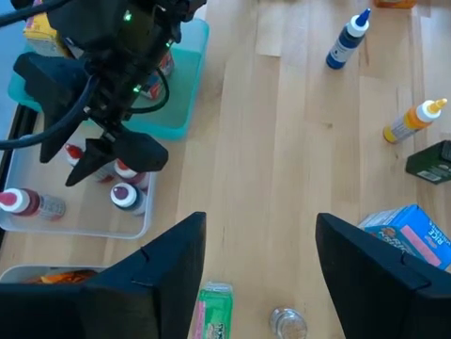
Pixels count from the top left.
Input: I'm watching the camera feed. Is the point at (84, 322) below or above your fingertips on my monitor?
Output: Below
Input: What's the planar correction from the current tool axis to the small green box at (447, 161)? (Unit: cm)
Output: Right: 28.7 centimetres; down: 7.2 centimetres
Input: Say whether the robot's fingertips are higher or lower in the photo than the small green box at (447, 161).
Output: Lower
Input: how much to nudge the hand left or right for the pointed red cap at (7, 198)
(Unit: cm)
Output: Left: 26.8 centimetres
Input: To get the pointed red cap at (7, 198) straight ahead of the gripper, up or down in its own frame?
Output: Down
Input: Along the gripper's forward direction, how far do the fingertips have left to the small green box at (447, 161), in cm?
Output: Approx. 30.1 centimetres
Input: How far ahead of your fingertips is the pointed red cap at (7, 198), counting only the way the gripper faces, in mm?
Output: Approx. 216 millimetres
